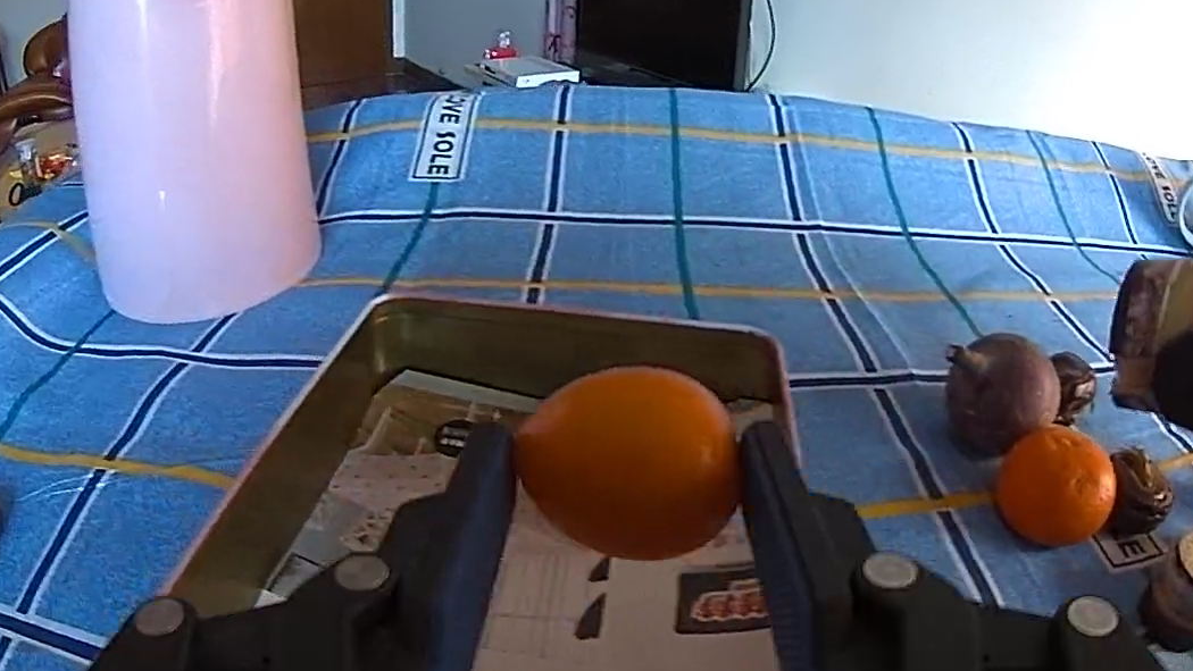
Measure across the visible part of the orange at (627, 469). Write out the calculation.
Actual size ≈ 3.3 cm
Edges: (627, 367), (627, 558)
Apparent size = 558 - 367 = 191 px
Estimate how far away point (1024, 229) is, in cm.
45.5
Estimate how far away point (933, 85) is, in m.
1.415
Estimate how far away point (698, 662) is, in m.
0.168
